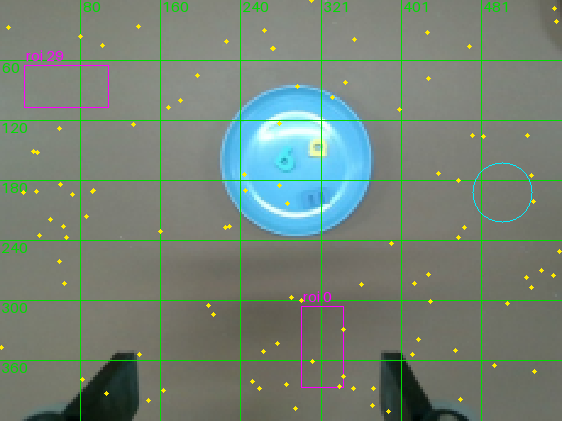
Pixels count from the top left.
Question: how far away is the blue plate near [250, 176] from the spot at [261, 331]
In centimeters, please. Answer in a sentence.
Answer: My estimate is 22 cm.

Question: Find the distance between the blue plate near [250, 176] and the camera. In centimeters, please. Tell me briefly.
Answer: 56 cm from the camera.

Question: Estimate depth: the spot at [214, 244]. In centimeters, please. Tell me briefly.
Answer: About 58 cm.

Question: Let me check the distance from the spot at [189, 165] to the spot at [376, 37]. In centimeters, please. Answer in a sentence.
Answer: I get 31 cm.

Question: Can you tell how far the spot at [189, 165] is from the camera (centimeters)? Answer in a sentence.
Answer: The spot at [189, 165] sits about 57 cm away.

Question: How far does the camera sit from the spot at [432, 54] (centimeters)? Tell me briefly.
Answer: Looks like 55 cm.

